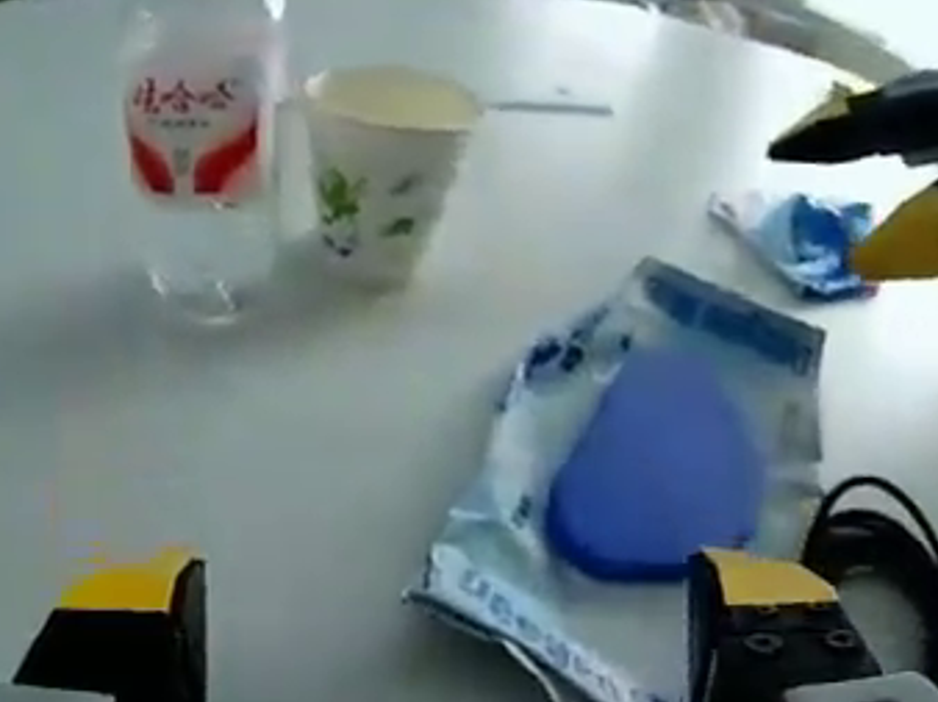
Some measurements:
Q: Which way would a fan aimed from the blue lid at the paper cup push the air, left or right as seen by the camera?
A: left
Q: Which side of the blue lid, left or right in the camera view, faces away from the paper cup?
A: right
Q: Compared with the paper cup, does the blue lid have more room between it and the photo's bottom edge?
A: no
